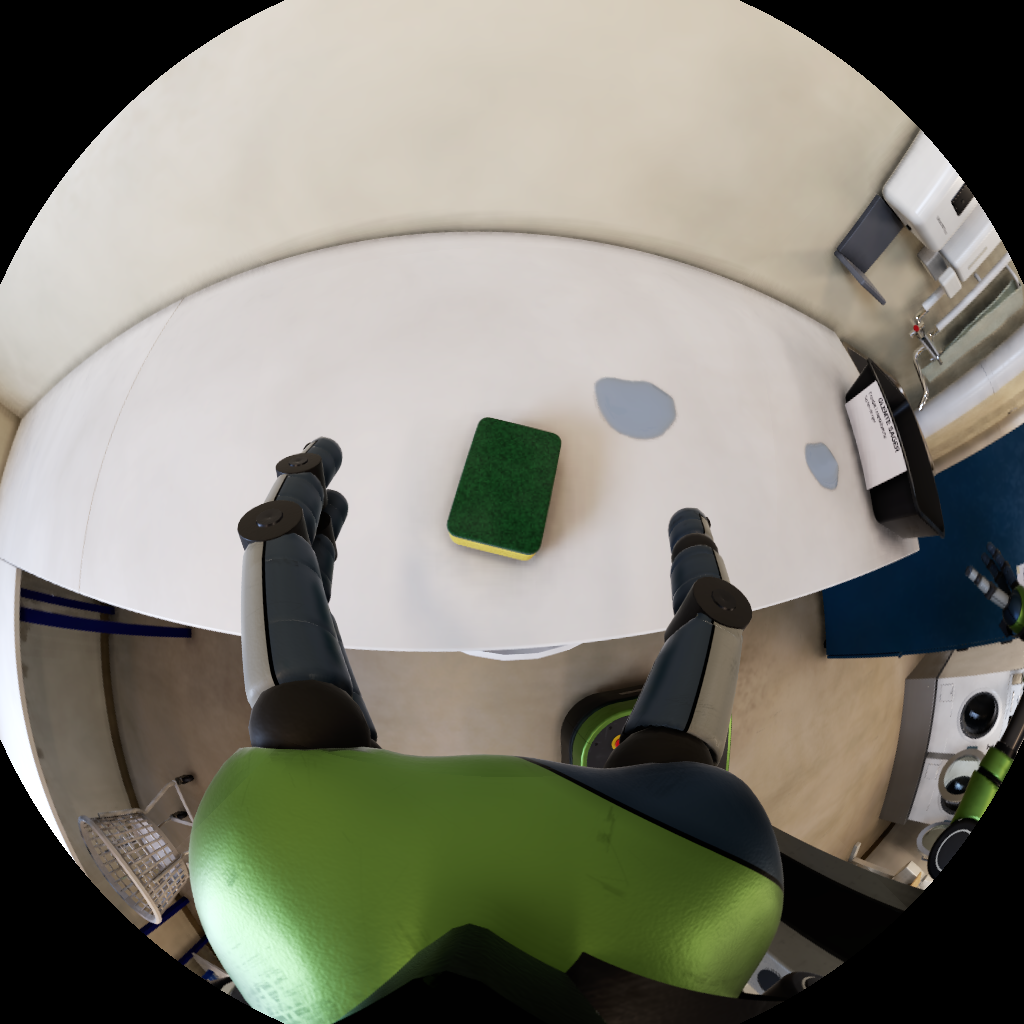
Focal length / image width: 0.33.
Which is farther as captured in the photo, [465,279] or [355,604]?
[465,279]

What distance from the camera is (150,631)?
61.9 centimetres

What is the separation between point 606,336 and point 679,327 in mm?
123

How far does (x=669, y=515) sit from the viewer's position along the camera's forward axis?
273 millimetres

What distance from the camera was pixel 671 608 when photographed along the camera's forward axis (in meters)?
0.25

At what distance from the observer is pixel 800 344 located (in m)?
0.41

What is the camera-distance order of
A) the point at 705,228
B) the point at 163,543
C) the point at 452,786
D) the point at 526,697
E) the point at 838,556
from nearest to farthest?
the point at 452,786 < the point at 163,543 < the point at 838,556 < the point at 705,228 < the point at 526,697

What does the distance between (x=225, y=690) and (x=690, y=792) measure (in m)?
1.46

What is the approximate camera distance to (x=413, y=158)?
257 mm

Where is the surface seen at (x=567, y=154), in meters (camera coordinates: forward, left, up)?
(0.265, -0.075, 0.481)

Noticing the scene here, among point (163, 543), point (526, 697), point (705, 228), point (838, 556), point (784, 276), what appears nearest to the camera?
point (163, 543)

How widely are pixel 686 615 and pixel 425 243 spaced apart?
1.772 feet

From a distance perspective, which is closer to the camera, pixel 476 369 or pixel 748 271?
pixel 476 369

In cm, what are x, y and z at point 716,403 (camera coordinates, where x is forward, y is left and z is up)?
(32.2, -23.3, 12.3)

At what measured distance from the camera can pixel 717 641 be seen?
0.207 ft

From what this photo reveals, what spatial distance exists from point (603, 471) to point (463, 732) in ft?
3.14

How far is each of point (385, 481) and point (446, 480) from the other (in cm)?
5.1

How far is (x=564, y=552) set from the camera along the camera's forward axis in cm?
25.6

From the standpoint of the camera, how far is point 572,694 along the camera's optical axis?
0.94 metres

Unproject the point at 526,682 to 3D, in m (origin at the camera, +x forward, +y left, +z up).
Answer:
(0.944, -0.044, -0.522)

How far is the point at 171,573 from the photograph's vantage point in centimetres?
21.0

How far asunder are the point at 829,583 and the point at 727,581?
370mm

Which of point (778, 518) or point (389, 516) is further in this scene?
point (778, 518)
